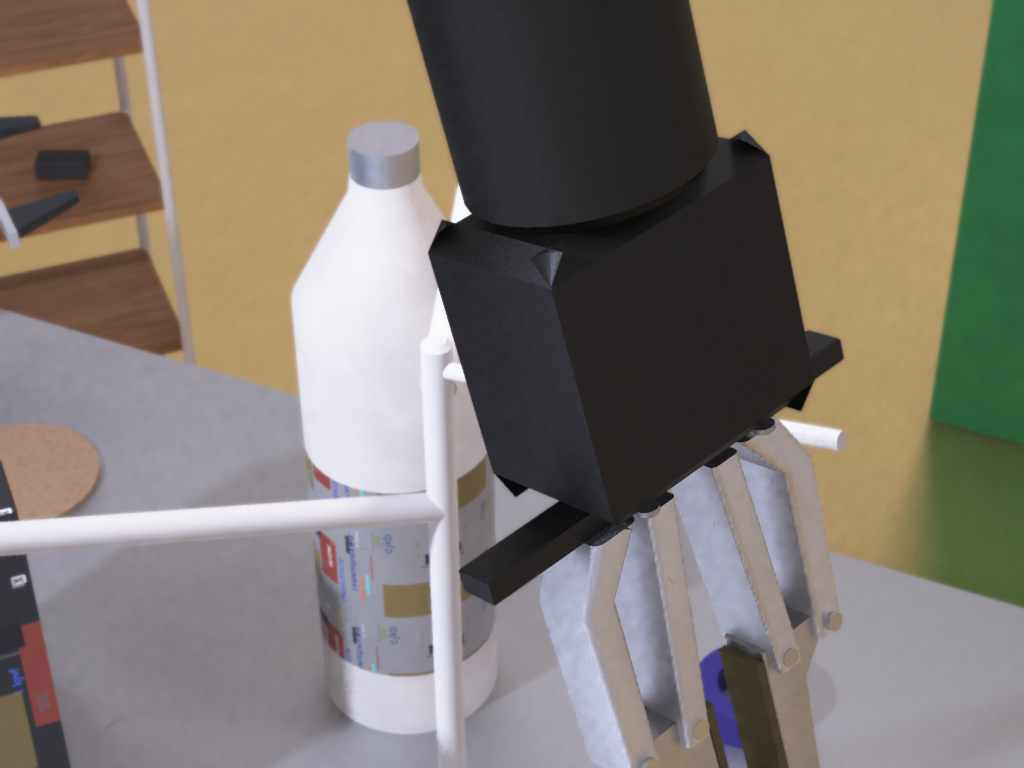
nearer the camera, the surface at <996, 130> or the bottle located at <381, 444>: The bottle located at <381, 444>
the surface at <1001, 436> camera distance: 2.65 metres
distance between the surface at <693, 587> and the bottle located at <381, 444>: 0.26 metres
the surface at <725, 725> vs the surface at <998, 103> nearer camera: The surface at <725, 725>
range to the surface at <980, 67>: 3.52 metres
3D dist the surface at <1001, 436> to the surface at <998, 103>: 0.50 metres
